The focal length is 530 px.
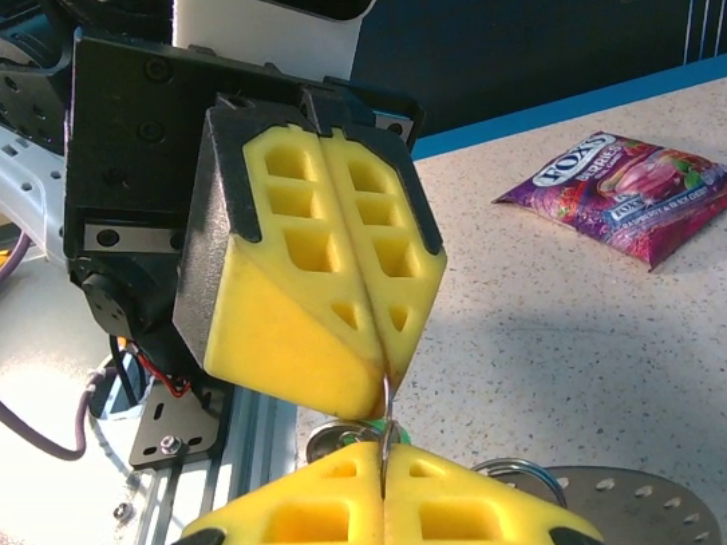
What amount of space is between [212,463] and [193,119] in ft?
0.977

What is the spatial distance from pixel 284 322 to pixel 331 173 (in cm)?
3.8

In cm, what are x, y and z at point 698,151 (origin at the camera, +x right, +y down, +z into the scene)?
(31.2, -11.2, 47.8)

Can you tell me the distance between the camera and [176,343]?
38.7 centimetres

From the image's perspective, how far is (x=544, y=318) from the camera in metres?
0.380

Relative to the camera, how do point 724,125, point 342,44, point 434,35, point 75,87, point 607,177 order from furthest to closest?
point 434,35
point 724,125
point 607,177
point 342,44
point 75,87

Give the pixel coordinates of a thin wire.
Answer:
[386, 411]

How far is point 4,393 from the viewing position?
494 millimetres

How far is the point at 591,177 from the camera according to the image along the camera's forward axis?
446 mm

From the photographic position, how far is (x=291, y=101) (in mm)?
138

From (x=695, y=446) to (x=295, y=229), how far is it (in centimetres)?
28.4

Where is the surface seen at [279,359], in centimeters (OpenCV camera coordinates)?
(-1.6, 1.7, 10.1)

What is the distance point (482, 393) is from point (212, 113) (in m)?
0.283

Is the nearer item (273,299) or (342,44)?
(273,299)

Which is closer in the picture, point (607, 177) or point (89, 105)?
point (89, 105)

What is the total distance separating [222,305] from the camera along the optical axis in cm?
10.2

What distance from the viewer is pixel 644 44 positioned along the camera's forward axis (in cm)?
61.1

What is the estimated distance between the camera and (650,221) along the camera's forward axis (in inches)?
15.29
